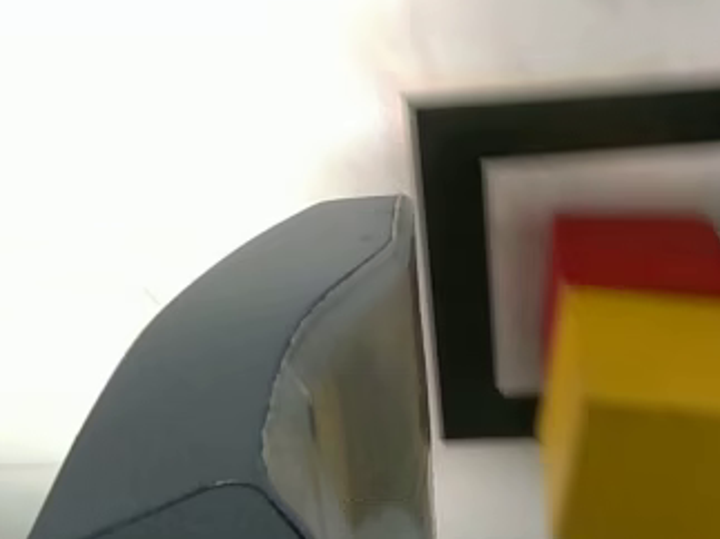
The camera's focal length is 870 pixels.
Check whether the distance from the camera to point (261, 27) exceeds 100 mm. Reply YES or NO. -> YES
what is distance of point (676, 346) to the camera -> 171 mm
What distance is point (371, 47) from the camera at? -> 206 mm
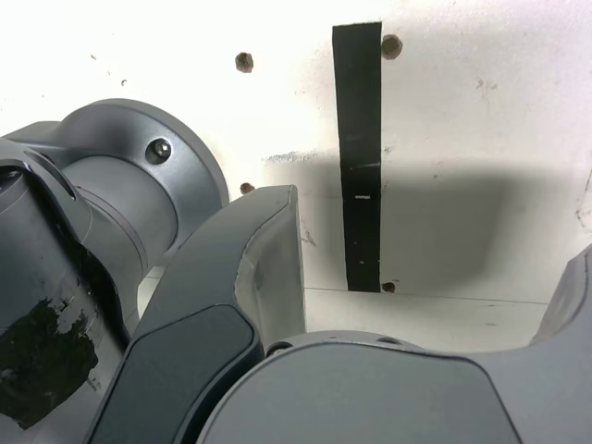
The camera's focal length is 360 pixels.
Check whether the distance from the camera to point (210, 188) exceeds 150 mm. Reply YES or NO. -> YES
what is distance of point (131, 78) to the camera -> 178 mm
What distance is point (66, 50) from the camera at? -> 176 mm
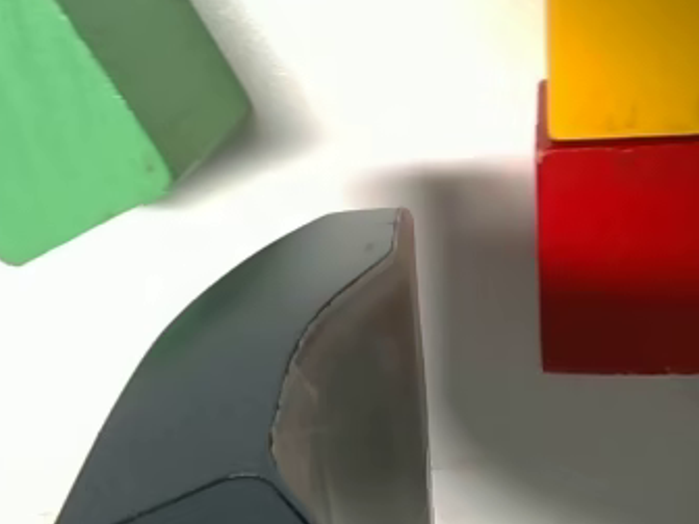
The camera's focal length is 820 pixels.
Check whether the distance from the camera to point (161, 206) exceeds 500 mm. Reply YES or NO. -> NO
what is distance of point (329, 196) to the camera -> 171 mm
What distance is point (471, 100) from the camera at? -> 155 mm
